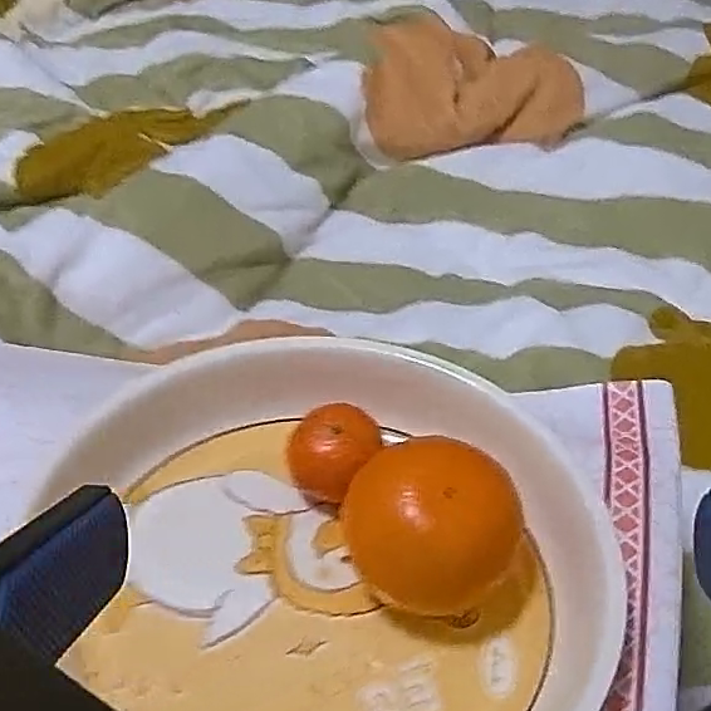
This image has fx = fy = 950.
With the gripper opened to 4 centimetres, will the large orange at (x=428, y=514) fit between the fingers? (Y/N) N
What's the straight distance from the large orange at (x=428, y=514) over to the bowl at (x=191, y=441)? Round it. 11 centimetres
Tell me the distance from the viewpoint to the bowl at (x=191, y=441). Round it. 34 centimetres
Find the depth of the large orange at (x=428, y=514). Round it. 28 centimetres
